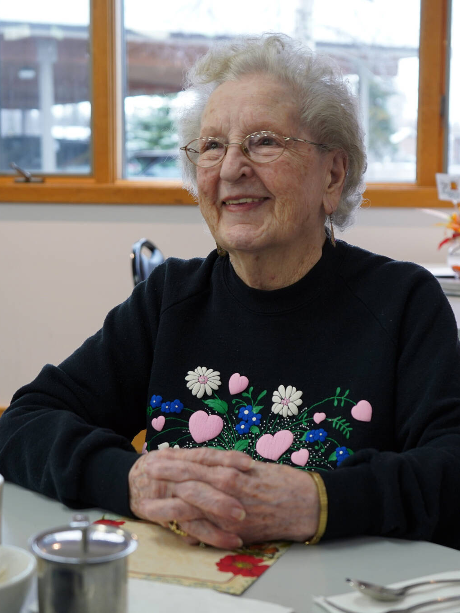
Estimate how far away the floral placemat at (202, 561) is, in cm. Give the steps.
Edges: (94, 523), (283, 554)
True span ≈ 19.4 cm
Apparent span = sqrt((283 - 94)^2 + (554 - 523)^2) = 192 px
Focal length ≈ 840 px
Distance = focal length * true span / apparent span = 840 * 19.4 / 192 = 84.9 cm
